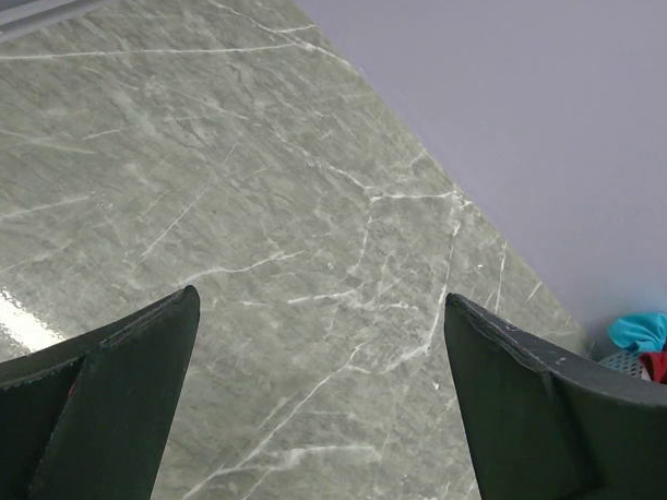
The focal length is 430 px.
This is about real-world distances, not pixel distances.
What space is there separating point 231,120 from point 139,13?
134 millimetres

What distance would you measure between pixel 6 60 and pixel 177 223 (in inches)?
6.93

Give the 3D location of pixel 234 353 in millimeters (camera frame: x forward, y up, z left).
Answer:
(351, -85, 82)

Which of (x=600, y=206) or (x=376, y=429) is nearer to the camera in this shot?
(x=376, y=429)

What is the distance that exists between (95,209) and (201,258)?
88 millimetres

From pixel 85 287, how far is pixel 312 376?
19.8 centimetres

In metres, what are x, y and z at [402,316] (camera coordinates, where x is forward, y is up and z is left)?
(0.474, -0.073, -0.076)

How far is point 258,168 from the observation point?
0.431 meters

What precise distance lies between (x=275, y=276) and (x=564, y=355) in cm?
32.5

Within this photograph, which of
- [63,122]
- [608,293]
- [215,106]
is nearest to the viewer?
[63,122]

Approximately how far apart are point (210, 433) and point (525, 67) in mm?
502

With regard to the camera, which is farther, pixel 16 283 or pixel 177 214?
pixel 177 214

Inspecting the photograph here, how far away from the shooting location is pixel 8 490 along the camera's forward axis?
69 mm

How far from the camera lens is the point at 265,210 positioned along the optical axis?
41.8 centimetres

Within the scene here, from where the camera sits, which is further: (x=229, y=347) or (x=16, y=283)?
(x=229, y=347)

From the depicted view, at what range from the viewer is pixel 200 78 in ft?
1.409

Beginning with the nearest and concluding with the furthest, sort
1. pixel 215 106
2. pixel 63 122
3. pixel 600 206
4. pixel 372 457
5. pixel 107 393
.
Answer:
pixel 107 393
pixel 63 122
pixel 372 457
pixel 215 106
pixel 600 206

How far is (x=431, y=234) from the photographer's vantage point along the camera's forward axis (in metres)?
0.553

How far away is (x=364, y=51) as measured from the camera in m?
0.568

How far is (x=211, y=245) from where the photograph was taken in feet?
1.224

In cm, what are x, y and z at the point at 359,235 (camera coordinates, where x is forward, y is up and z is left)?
(47.9, 1.6, -2.9)

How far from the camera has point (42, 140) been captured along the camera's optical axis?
0.324 m

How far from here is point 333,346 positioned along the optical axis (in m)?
0.409
